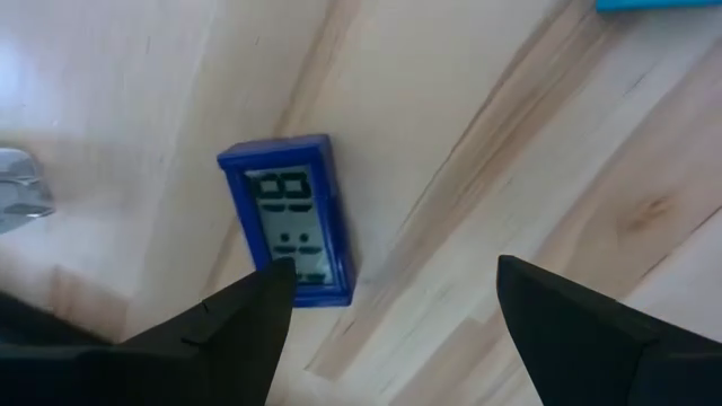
What width must the gripper clear to close on the small blue rectangular plastic clock at (x=279, y=170)? (in inches) Reply in plain English.

Around 1.3 inches across.

What's the physical length of the small blue rectangular plastic clock at (x=279, y=170)? (in inches) Reply in plain English.

2.4 inches.

